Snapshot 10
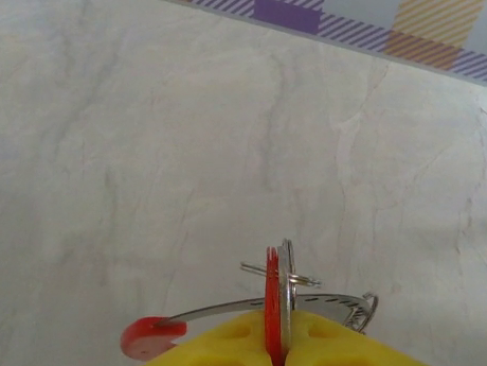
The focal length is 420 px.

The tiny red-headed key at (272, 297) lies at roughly 8.0 cm from the camera.
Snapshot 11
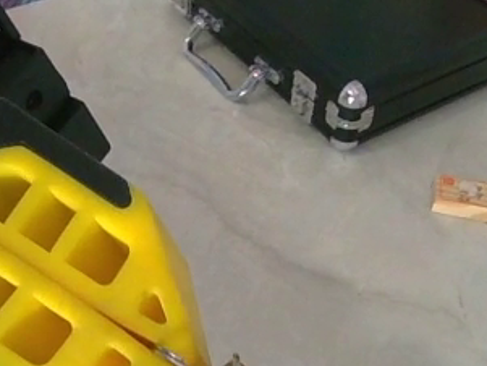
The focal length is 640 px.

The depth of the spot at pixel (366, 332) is 40.9 cm.
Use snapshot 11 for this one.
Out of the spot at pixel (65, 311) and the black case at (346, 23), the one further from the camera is the black case at (346, 23).
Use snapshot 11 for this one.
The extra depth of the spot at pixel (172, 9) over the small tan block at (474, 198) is 19.8 cm.
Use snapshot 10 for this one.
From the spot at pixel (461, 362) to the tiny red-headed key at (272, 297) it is 24.4 cm.
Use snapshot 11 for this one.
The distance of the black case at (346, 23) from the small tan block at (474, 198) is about 18.1 cm.
